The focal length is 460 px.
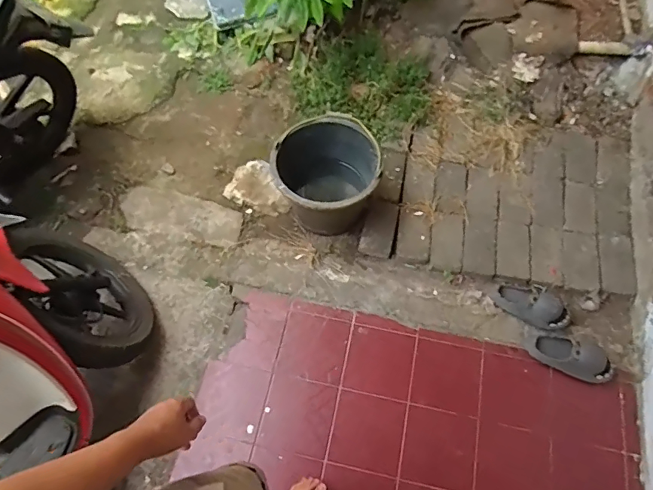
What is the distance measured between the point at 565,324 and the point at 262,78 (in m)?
1.506

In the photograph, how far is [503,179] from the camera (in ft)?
5.578

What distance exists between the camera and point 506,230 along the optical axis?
5.287ft

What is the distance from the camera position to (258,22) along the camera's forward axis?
2.069 metres

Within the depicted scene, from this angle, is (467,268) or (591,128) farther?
(591,128)

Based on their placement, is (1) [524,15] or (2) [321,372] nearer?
(2) [321,372]

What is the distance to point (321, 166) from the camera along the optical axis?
1541 mm

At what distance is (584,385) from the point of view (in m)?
1.373

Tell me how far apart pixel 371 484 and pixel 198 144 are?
4.416 ft

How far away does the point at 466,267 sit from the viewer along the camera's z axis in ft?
5.066

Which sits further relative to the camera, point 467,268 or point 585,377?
point 467,268

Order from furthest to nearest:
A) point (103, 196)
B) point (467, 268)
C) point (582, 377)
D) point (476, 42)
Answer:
point (476, 42) > point (103, 196) > point (467, 268) > point (582, 377)

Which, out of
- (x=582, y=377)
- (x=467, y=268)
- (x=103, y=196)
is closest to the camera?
(x=582, y=377)

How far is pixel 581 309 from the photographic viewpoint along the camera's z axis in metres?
1.488

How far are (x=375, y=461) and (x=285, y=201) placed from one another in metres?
0.902

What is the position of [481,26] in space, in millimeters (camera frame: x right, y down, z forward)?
(634, -893, 1892)

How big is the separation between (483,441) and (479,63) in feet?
4.724

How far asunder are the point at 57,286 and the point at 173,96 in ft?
3.465

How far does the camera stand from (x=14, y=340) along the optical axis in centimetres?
91.1

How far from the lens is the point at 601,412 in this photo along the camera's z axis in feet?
4.396

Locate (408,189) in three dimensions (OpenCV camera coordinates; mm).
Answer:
(299, -203, 1682)

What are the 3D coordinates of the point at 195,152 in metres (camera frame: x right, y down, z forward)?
(-0.511, -0.360, 1.804)

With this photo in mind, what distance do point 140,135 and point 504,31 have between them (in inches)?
60.48
